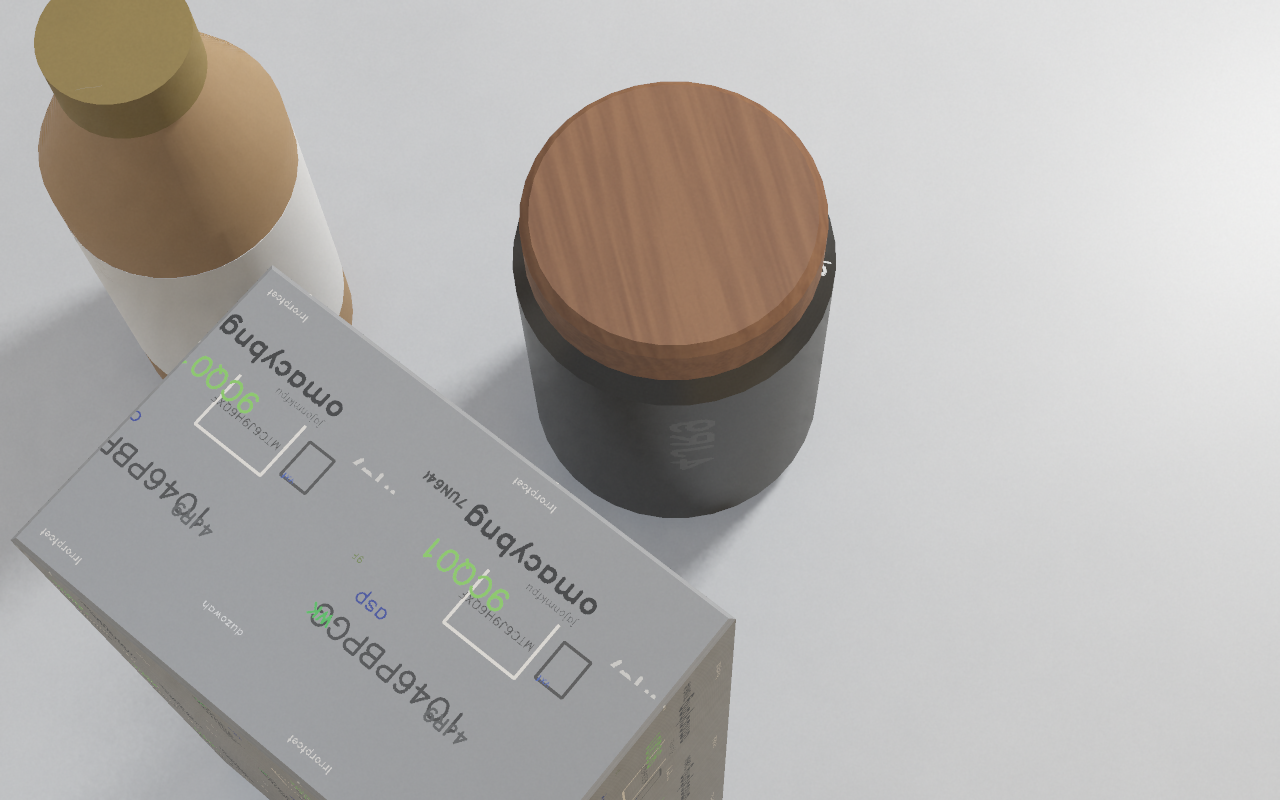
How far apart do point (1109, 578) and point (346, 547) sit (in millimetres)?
227

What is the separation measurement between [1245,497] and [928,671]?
0.087 meters

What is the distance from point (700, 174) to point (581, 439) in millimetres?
72

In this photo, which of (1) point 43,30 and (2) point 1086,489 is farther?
(2) point 1086,489

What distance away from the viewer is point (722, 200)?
1.374 ft

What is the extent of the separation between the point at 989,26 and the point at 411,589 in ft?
0.936

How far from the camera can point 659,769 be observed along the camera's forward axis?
0.348 m

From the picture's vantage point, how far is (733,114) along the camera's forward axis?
1.398 feet

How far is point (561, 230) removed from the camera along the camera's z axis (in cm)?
41.7

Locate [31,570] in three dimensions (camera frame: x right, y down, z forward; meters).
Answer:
(-0.143, 0.040, 0.495)

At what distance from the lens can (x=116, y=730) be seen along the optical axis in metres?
0.481

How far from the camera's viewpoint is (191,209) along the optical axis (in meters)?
0.419

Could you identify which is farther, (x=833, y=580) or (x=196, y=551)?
(x=833, y=580)

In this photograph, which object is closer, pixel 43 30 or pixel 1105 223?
pixel 43 30

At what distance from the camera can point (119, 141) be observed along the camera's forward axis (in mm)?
406

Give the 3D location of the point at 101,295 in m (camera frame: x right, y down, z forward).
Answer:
(-0.133, -0.026, 0.521)

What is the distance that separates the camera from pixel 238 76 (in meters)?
0.423
